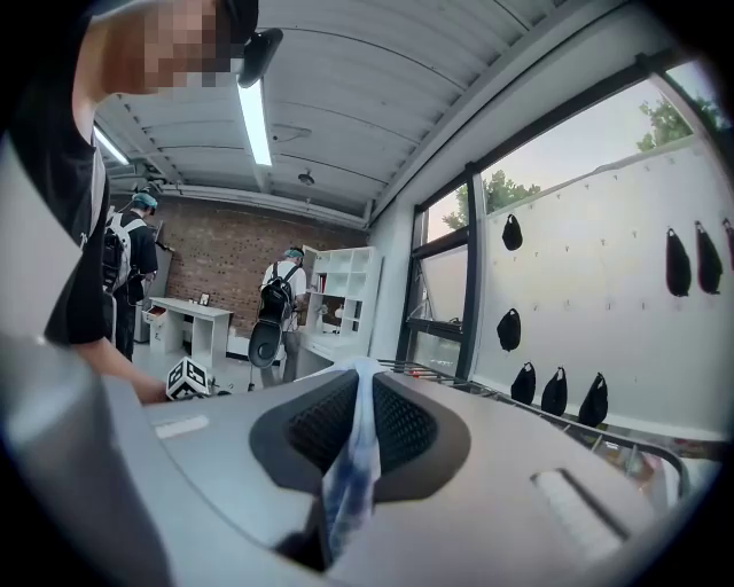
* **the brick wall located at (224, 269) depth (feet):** 7.8
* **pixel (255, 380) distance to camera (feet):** 6.1
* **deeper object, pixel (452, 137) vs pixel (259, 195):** pixel (259, 195)
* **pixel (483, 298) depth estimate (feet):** 3.7
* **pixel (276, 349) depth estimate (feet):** 5.0
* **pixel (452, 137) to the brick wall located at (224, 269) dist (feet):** 11.4
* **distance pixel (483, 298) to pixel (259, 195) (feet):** 10.2
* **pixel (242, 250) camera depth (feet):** 8.1
